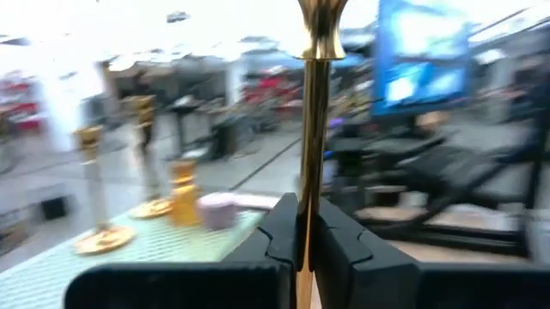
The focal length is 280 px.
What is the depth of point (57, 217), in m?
2.717
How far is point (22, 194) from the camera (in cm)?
312.3
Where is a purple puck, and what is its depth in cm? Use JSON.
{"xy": [216, 204], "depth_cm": 39.5}
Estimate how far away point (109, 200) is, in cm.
302.2
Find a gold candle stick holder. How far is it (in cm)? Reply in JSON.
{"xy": [112, 236], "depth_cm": 38.1}
